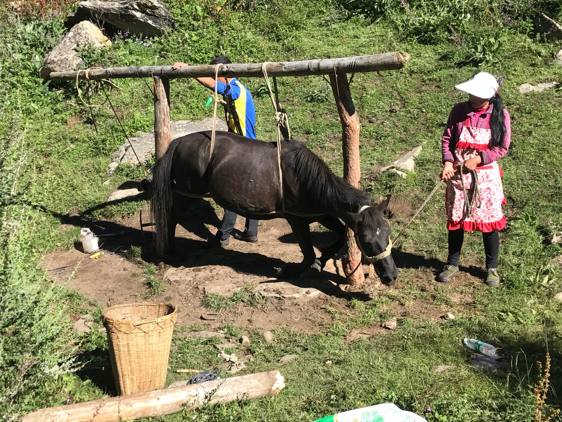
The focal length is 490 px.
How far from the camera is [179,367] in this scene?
418cm

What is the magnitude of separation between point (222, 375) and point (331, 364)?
89 cm

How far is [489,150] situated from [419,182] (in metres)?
2.16

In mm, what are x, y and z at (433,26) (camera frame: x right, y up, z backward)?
(3183, 3841, -10227)

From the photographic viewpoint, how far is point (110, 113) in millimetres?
10180

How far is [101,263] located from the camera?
21.3ft

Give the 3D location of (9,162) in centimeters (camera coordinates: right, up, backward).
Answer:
(-311, 56, -562)

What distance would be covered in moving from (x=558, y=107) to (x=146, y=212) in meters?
6.70

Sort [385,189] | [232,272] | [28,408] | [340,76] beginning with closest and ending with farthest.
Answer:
[28,408], [340,76], [232,272], [385,189]

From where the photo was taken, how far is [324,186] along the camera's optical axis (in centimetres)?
511

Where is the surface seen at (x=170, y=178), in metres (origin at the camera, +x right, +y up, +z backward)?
(-1.37, 0.40, -6.08)

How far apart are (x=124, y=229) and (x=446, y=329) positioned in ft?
16.5

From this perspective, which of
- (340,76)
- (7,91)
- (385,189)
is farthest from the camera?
(7,91)

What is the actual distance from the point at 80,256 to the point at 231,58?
5.97m

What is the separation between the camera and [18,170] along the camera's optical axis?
205 inches

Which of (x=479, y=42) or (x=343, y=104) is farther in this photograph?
(x=479, y=42)

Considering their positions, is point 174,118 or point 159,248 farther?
point 174,118

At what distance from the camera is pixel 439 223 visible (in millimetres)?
6289

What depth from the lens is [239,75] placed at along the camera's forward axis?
5.41 meters

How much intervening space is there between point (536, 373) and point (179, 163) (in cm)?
428

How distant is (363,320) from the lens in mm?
4730

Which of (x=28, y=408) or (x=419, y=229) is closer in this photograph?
(x=28, y=408)

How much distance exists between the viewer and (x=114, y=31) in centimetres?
1175
